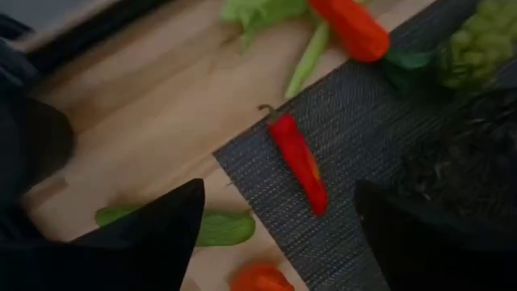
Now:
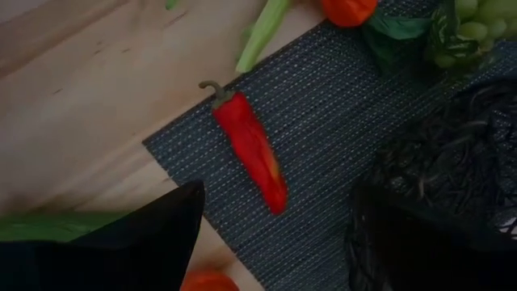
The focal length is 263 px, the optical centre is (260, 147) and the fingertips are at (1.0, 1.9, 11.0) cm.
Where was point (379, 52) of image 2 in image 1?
[397, 79]
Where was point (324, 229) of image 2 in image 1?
[361, 233]
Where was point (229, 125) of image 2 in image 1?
[279, 138]
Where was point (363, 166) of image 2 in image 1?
[392, 175]
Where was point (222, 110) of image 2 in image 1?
[275, 126]
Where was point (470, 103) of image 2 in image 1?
[472, 115]
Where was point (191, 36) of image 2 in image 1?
[252, 74]
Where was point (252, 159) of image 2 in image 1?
[298, 165]
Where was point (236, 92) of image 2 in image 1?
[285, 112]
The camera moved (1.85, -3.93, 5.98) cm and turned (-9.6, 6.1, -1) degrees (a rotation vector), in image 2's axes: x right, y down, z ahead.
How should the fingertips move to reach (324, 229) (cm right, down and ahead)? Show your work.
Same point in image 1: (361, 233)
Lens distortion: small
Corrected for the turn = (361, 233) rotated by (9.6, -6.1, 1) degrees = (326, 186)
Shift in y = 186 - 229 = -43 px
Pixels from centre = 186 - 147 = 39 px
Depth = (focal length * move down - pixels from centre * move ahead) / shift = (263 * (-3.93) - 39 * 5.98) / (-43) = (-1033.59 - 233.22) / (-43) = -1266.81 / (-43) = 29.5 cm
Right of the camera = (x - centre x) * depth / focal length = (324 - 260) * 29.5 / 263 = 7.2 cm
Down from the camera = (y - centre y) * depth / focal length = (229 - 147) * 29.5 / 263 = 9.2 cm
Offset = (right, down, depth) - fingertips = (7.2, 9.2, 29.5) - (1.0, 1.9, 11.0) = (6.2, 7.3, 18.5) cm
Between the fingers? no
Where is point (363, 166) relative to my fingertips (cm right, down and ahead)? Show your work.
Same point in image 1: (392, 175)
Lens distortion: small
Corrected for the turn = (392, 175) rotated by (9.6, -6.1, 1) degrees = (358, 132)
Shift in y = 132 - 166 = -34 px
Pixels from centre = 132 - 147 = -15 px
Depth = (focal length * move down - pixels from centre * move ahead) / shift = (263 * (-3.93) - (-15) * 5.98) / (-34) = (-1033.59 - (-89.7)) / (-34) = -943.89 / (-34) = 27.8 cm
Right of the camera = (x - centre x) * depth / focal length = (363 - 260) * 27.8 / 263 = 10.9 cm
Down from the camera = (y - centre y) * depth / focal length = (166 - 147) * 27.8 / 263 = 2.0 cm
Offset = (right, down, depth) - fingertips = (10.9, 2.0, 27.8) - (1.0, 1.9, 11.0) = (9.9, 0.1, 16.8) cm
Between the fingers? no
